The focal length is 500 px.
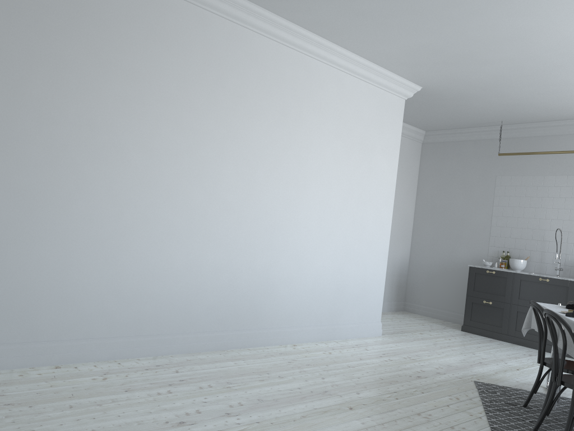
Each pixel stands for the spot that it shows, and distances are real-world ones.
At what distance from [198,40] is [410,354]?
4.02 m

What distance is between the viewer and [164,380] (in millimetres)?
3769

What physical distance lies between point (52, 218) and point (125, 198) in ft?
1.95

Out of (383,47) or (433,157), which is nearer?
(383,47)

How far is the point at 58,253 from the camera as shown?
3823 mm

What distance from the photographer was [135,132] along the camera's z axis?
4.19 meters

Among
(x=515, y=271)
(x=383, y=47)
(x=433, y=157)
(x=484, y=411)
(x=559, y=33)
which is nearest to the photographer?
(x=484, y=411)

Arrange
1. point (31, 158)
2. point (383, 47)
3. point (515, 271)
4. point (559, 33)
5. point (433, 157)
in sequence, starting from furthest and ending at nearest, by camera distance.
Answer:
point (433, 157), point (515, 271), point (383, 47), point (559, 33), point (31, 158)

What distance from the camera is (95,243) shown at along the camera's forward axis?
4008 millimetres

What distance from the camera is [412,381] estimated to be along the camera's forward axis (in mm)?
4539

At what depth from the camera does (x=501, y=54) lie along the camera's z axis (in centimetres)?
526

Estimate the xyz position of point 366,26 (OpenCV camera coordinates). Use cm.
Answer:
(80, -188, 496)

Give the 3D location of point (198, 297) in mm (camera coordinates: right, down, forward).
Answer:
(-836, 768, 4680)

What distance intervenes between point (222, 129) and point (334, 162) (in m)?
1.60

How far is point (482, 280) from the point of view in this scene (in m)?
7.58

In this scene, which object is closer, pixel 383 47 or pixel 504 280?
pixel 383 47

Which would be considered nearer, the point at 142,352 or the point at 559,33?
the point at 142,352

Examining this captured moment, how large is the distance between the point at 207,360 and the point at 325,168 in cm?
251

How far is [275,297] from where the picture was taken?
5321mm

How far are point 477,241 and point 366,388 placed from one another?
16.3 ft

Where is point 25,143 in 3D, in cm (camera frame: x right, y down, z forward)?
(-191, -53, 363)

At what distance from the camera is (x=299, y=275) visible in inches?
218

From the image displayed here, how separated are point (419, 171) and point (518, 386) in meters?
5.18
